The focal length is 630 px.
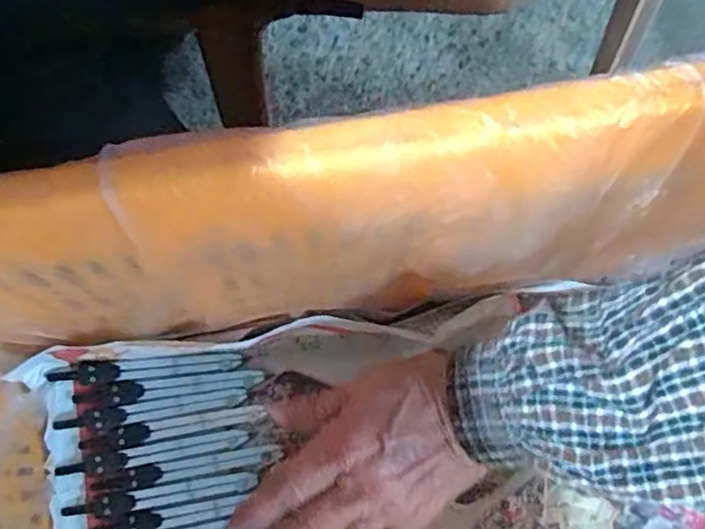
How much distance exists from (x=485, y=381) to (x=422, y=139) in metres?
0.13

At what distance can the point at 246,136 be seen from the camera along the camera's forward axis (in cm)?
19.6

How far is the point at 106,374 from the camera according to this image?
357mm

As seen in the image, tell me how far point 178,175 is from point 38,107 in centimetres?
34.6

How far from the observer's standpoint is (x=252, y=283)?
0.890 feet

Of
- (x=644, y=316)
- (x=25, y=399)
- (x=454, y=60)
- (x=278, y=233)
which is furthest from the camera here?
(x=454, y=60)

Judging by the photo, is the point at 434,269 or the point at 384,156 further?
the point at 434,269

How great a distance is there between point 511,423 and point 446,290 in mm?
85

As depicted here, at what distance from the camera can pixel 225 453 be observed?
14.25 inches

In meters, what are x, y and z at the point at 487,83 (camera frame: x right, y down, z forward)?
(0.163, -0.218, 0.807)

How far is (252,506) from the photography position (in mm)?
297

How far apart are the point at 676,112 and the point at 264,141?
125 millimetres

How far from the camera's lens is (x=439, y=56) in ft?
2.69

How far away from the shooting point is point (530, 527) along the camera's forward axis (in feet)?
1.14

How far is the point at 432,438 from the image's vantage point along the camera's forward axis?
0.934 ft

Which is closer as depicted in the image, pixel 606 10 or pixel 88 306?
pixel 88 306

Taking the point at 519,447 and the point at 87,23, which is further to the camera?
the point at 87,23

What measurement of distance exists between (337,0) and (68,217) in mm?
279

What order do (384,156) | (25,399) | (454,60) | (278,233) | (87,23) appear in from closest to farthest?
(384,156), (278,233), (25,399), (87,23), (454,60)

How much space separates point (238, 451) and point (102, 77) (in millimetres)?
313

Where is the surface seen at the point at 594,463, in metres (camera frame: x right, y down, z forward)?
(0.093, 0.078, 0.243)

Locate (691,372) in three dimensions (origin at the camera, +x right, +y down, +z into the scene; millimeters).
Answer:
(124, 40, 238)

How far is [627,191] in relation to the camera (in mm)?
236
